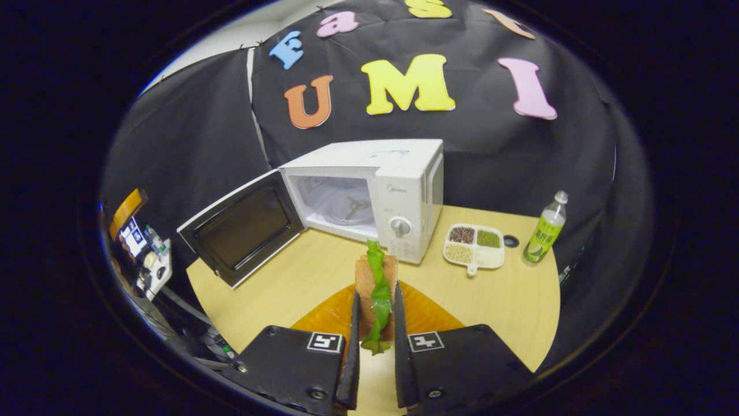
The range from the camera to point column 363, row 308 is 4.2 inches.
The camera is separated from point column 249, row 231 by 17.5 inches.
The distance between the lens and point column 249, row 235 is 17.6 inches.
